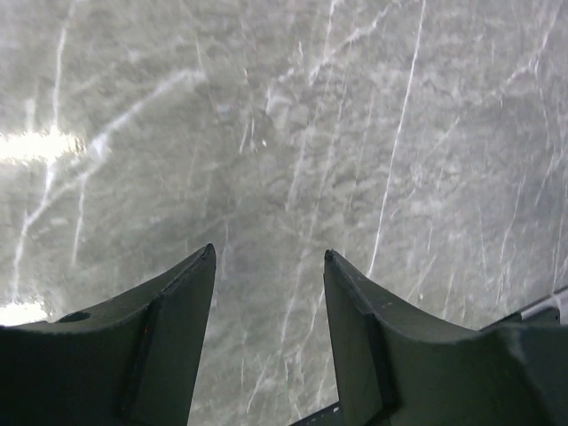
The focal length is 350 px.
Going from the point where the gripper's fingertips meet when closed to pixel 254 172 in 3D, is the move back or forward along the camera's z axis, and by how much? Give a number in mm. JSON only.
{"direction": "forward", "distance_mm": 134}

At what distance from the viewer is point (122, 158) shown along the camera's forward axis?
238 millimetres

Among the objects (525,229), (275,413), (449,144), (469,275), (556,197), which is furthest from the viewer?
(556,197)

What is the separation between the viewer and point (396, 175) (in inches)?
13.94

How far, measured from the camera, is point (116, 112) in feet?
0.77

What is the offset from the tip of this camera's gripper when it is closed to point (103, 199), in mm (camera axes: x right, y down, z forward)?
(-116, -29, 85)

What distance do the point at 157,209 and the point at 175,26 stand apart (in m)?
0.13

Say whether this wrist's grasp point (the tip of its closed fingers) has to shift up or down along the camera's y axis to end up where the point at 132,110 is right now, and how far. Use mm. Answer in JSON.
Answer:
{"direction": "up", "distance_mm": 90}

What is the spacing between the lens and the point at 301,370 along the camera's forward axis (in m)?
0.32

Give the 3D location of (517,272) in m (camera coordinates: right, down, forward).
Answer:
(0.320, 0.077, 0.467)

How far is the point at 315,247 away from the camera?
1.032 ft

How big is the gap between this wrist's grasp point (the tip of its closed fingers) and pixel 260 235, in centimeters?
14.1

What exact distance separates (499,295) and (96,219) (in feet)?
1.56

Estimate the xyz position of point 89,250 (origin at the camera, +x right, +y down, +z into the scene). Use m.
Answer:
(-0.130, 0.024, 0.232)

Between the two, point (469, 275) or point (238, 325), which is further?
point (469, 275)

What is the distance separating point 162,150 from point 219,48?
0.09 meters

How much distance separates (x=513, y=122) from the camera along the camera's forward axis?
441 millimetres

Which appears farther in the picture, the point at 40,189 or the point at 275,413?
the point at 275,413

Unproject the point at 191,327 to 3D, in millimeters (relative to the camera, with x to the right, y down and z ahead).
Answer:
(-30, 37, 113)

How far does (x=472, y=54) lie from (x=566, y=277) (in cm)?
38.1

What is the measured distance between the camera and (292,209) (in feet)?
0.99

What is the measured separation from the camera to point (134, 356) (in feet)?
0.23

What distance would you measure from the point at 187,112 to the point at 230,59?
0.180ft

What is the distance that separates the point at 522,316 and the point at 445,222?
8.58 inches

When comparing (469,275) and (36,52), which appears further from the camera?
(469,275)

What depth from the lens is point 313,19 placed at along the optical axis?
29.9 cm

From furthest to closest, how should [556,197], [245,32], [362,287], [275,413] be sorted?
1. [556,197]
2. [275,413]
3. [245,32]
4. [362,287]
